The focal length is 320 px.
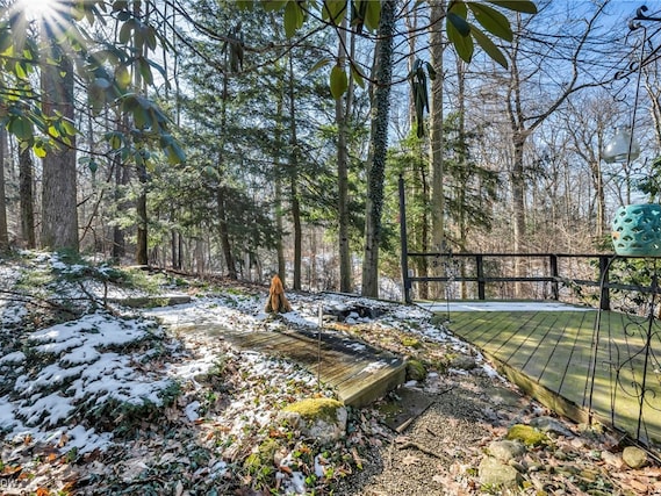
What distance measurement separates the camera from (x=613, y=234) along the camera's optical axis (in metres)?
1.69

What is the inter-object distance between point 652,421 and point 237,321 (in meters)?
3.85

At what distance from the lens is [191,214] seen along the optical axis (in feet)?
26.8

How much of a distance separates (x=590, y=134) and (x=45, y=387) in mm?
14732

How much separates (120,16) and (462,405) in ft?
9.52

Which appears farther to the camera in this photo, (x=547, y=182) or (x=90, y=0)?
(x=547, y=182)

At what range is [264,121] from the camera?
8313mm

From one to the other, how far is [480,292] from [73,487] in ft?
19.3

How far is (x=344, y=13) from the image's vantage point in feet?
2.82

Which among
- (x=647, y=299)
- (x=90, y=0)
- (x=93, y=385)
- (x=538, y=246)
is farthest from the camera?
(x=538, y=246)

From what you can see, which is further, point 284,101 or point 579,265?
point 579,265

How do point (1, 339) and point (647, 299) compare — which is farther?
point (647, 299)

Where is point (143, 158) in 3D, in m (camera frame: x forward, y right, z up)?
(1.58, -0.93, 0.44)

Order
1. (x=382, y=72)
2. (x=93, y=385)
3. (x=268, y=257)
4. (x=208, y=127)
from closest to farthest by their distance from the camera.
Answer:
(x=93, y=385), (x=382, y=72), (x=208, y=127), (x=268, y=257)

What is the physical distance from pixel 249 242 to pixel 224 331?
522cm

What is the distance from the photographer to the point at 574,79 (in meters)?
3.20

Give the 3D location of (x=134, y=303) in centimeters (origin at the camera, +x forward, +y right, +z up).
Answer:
(444, -275, -78)

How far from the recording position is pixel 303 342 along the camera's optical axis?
3303 mm

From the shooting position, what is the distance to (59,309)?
130 inches

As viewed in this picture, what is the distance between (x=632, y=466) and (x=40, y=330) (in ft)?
15.2

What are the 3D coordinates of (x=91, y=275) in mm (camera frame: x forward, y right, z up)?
(3256, -2458, -285)

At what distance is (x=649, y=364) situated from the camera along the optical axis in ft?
9.07

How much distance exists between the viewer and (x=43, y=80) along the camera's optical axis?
274 centimetres
